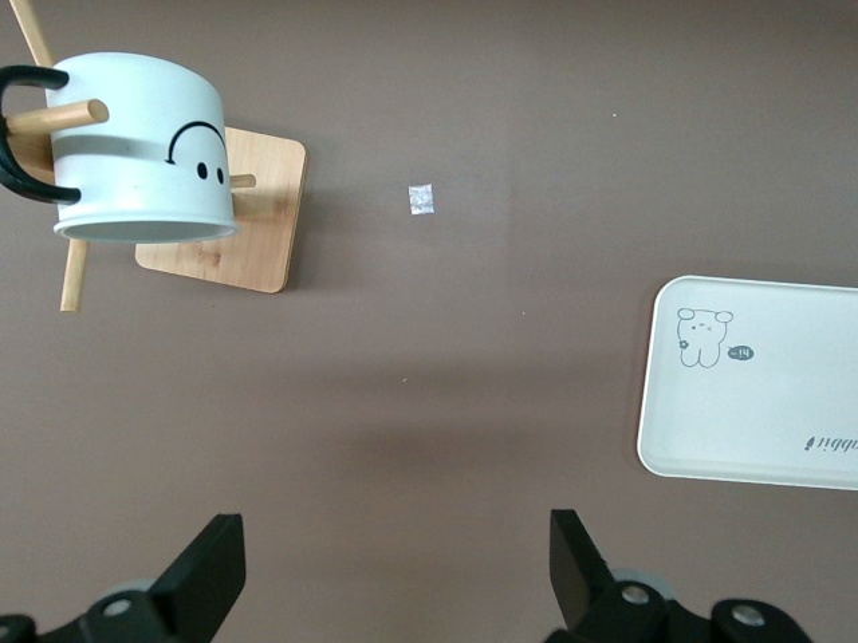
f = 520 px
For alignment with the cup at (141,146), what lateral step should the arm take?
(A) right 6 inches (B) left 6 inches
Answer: (B) left 6 inches
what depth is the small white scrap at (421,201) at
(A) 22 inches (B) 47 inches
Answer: (A) 22 inches
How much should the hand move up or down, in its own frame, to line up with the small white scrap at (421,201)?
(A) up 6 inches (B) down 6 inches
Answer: (A) up 6 inches
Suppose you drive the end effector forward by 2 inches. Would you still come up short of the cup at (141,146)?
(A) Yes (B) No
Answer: (A) Yes
